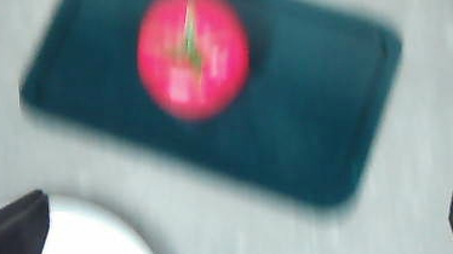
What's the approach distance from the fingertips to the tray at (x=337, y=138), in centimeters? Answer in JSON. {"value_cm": 26.2}
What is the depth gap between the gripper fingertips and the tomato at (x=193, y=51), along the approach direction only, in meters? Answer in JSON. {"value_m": 0.231}
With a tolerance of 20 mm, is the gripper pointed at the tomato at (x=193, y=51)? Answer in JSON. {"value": false}
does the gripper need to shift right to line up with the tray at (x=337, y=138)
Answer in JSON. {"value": true}
